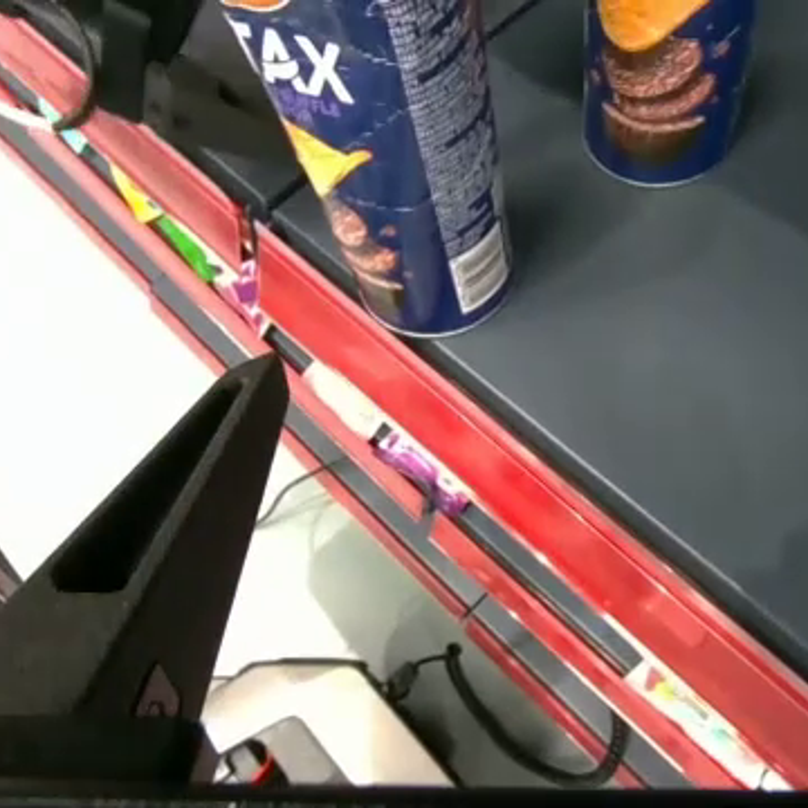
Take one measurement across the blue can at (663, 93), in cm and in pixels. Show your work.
Physical size ≈ 6.1 cm
Edges: (584, 93), (741, 93)
Size in pixels = 741 − 584 = 157 px
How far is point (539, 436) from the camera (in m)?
0.271
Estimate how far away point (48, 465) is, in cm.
129.3
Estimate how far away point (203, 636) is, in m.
0.097
